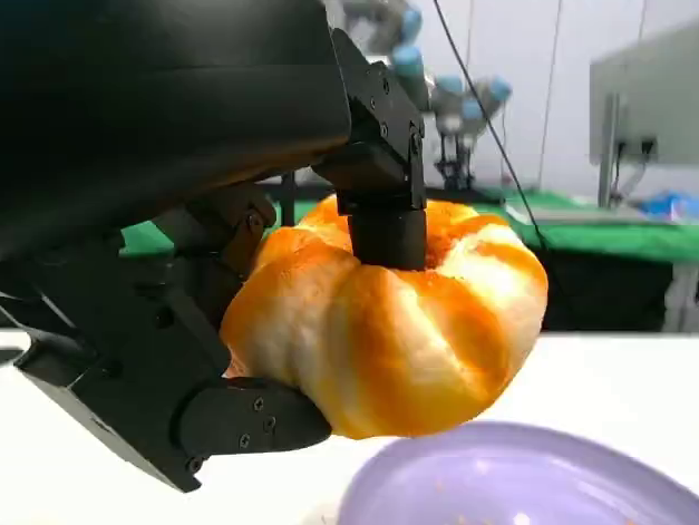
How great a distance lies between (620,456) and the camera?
27.3cm

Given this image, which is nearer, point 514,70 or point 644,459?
point 644,459

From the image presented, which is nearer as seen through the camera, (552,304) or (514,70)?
(552,304)

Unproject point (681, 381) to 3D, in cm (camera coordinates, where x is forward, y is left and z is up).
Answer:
(42.5, -33.1, -11.9)

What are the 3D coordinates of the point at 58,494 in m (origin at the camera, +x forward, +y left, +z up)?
(0.270, 0.178, -0.143)

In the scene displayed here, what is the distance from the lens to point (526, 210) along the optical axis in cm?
89.5

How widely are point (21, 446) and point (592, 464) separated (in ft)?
1.292

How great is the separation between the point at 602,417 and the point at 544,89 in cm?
142.6

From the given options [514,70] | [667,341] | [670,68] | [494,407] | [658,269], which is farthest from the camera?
[514,70]

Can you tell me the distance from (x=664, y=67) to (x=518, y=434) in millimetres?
1185

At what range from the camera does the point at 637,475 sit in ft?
0.866

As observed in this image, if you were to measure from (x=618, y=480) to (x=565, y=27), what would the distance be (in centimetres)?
160.0

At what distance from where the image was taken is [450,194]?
99.6 cm

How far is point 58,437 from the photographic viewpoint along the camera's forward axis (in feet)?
1.072

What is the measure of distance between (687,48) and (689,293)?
615 millimetres

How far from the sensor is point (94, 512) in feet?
0.843

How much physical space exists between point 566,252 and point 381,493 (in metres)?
0.660

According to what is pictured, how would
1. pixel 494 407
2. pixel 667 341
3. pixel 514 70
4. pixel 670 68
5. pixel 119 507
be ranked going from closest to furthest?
pixel 119 507 → pixel 494 407 → pixel 667 341 → pixel 670 68 → pixel 514 70

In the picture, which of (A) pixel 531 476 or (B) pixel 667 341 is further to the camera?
(B) pixel 667 341

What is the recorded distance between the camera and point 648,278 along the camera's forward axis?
0.787 meters

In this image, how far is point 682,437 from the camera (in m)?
0.335

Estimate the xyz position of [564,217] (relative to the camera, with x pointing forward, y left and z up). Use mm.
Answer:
(884, -439, 91)

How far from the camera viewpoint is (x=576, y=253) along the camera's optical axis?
77.9 cm
